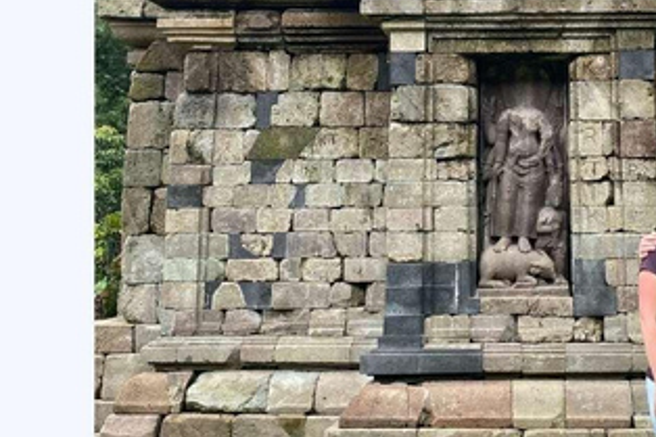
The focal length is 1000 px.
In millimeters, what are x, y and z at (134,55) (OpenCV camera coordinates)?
(-1851, -1567, 9659)

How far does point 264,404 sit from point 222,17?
9.58 feet

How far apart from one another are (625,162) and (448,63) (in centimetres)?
138

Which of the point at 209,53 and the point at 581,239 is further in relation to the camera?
the point at 209,53

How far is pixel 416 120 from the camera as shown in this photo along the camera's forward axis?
6.81 metres

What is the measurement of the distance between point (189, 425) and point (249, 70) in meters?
2.67

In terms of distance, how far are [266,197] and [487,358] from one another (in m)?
2.13

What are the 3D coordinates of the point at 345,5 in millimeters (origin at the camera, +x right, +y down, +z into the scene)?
(131, -1622, 7522)

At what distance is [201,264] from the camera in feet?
25.3

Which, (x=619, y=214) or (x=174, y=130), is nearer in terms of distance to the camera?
(x=619, y=214)

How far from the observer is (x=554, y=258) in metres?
6.79

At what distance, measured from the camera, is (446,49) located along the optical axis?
6803 mm

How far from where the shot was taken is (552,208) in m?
6.78

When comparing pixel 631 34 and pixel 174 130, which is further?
pixel 174 130

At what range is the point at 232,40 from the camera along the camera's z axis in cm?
772

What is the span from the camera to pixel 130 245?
897cm

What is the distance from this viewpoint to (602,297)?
21.7 ft

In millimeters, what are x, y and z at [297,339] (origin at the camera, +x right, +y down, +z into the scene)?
(-218, 889, 7574)

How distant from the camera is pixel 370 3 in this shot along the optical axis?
22.4 feet

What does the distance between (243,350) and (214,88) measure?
1.99 metres

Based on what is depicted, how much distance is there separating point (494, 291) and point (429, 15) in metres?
1.93
